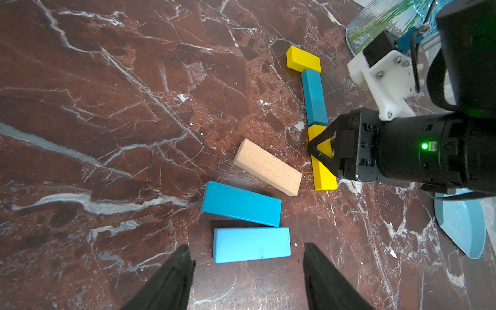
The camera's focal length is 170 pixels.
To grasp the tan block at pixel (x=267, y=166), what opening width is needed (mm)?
33 millimetres

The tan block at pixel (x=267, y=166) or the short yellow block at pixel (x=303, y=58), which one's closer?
The tan block

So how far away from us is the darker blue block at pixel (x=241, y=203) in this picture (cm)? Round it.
19 centimetres

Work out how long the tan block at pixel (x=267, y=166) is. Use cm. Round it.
9 centimetres

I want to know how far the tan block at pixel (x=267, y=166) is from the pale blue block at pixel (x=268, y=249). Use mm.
86 millimetres

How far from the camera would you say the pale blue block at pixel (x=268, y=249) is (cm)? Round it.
19 centimetres

